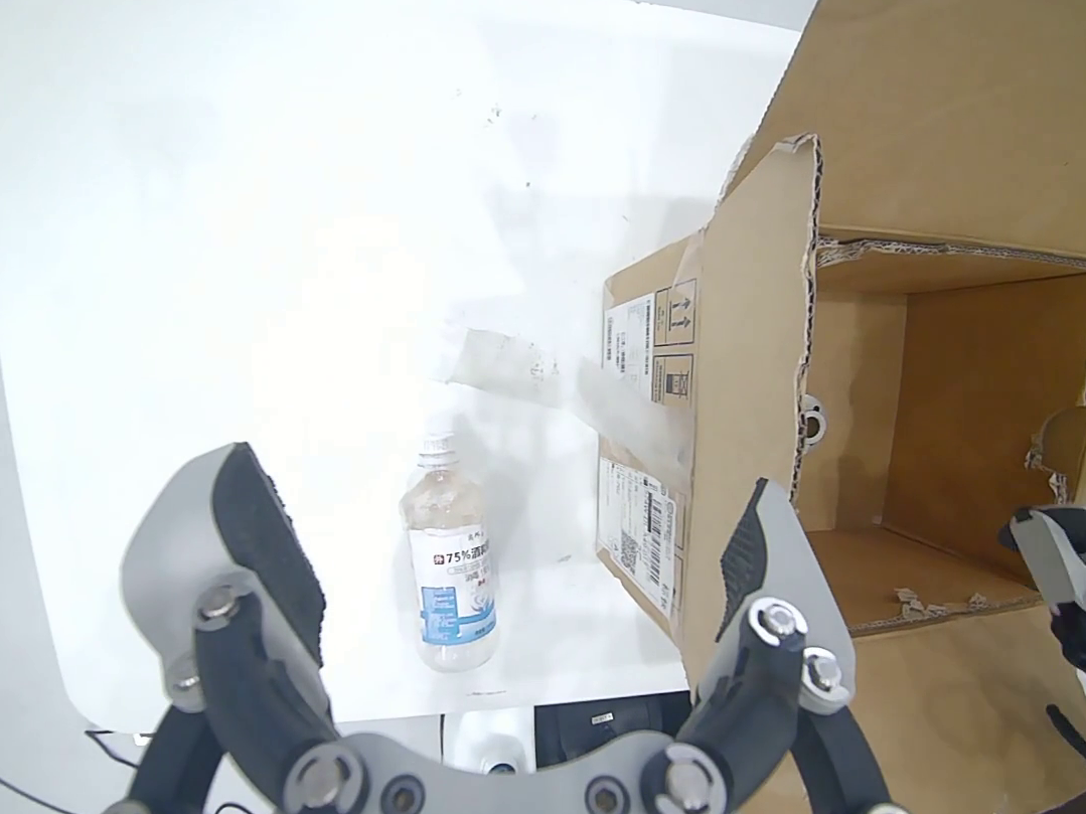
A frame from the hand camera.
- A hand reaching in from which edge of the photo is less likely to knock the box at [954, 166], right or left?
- Left.
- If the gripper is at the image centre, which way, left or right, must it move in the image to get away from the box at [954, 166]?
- Left.
